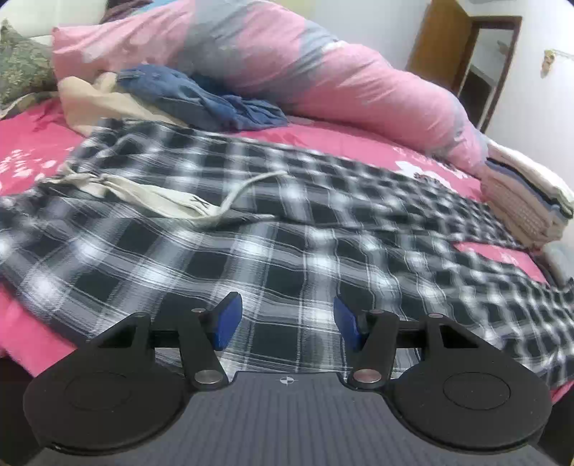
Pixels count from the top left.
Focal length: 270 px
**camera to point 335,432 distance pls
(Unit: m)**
0.043

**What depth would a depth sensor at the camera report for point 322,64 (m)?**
0.553

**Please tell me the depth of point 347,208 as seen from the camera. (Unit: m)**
0.317

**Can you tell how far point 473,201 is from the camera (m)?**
0.617

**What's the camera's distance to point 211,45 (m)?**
0.468

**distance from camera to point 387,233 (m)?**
0.306

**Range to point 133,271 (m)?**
0.166

